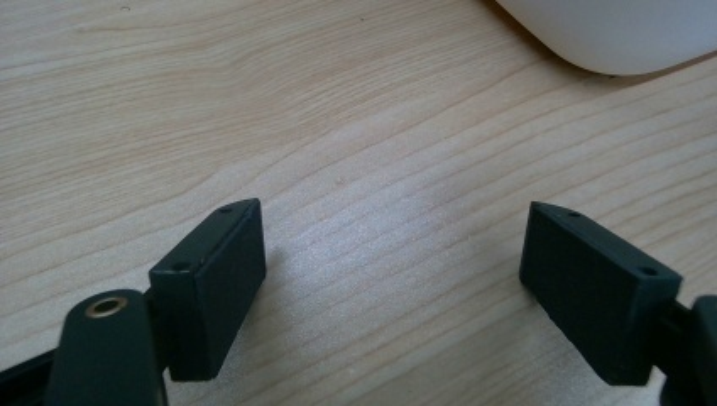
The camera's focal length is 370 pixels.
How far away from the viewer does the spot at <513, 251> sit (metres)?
The camera is 0.109 m from the spot at <513, 251>.

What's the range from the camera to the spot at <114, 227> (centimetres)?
Estimated at 11.1 cm.

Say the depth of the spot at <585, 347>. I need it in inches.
About 2.7 in from the camera.

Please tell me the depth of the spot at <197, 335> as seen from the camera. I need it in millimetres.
The depth is 65 mm.

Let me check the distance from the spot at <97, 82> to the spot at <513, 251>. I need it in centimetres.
I get 16.0 cm.

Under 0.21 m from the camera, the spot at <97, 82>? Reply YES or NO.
YES

